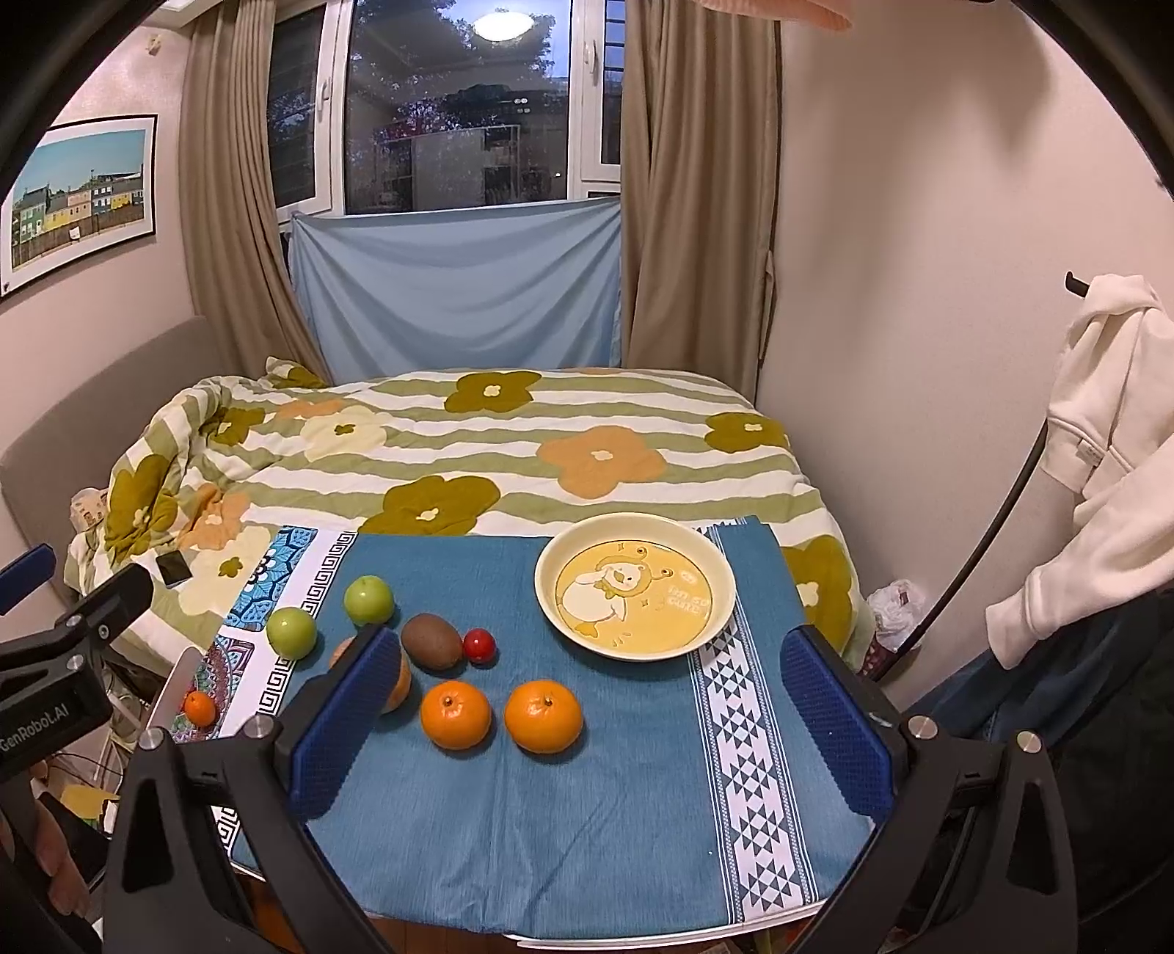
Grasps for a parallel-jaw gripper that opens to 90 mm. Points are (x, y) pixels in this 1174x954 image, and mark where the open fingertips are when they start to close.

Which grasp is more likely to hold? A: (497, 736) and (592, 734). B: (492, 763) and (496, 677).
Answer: A

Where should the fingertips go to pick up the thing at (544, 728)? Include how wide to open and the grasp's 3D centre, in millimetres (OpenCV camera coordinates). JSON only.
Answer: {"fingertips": [[498, 718], [591, 720]], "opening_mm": 73, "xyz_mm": [-34, 172, 326]}

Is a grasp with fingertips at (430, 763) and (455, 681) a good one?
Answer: Yes

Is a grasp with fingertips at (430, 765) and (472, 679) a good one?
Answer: Yes

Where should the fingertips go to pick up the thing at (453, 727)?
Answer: [[445, 769], [467, 680]]

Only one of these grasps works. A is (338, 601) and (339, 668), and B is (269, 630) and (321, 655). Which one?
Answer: B

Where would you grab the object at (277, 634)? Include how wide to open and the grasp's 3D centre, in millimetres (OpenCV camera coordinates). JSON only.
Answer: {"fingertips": [[268, 661], [321, 614]], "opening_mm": 80, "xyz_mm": [-294, 136, 368]}

